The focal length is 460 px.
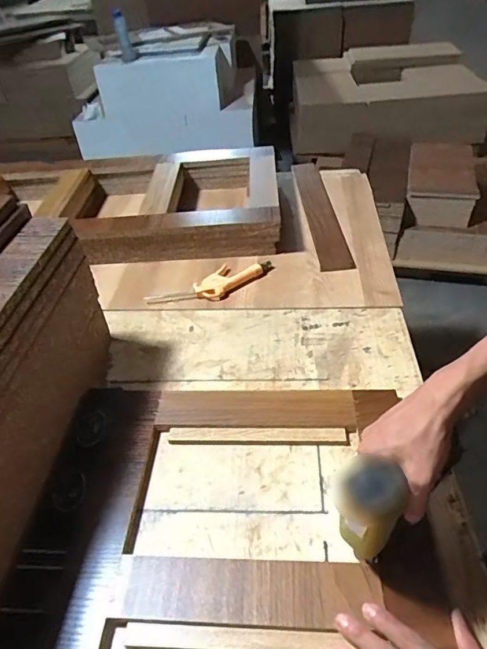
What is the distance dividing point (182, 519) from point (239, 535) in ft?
0.232

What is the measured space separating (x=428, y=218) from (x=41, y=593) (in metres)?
2.096

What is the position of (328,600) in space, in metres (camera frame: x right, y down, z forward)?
(0.083, 0.270, 0.455)

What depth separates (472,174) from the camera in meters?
2.305

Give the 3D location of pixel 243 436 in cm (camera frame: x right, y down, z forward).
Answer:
(0.0, 14.9, 61.7)

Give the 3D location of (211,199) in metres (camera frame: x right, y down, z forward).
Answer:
(-0.086, -0.337, 1.249)

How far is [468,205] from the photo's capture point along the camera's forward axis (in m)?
2.122

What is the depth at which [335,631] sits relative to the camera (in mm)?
435

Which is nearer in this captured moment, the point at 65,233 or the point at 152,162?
the point at 65,233

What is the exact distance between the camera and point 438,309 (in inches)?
85.03

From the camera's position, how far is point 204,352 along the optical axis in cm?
76.3

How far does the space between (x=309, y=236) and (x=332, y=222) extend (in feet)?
0.204

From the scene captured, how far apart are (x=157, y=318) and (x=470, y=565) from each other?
0.586 m

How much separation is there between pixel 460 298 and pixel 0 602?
7.054 ft

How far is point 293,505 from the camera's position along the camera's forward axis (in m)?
0.549

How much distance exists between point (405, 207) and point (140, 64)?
1655mm

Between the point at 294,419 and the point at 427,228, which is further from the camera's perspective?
the point at 427,228

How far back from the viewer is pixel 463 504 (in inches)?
20.93

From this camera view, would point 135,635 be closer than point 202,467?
Yes

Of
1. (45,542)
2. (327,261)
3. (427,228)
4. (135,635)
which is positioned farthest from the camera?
(427,228)

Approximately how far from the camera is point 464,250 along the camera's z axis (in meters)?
2.155

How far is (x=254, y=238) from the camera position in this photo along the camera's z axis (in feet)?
3.059

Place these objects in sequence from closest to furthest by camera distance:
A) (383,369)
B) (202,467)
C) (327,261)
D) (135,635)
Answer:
(135,635), (202,467), (383,369), (327,261)
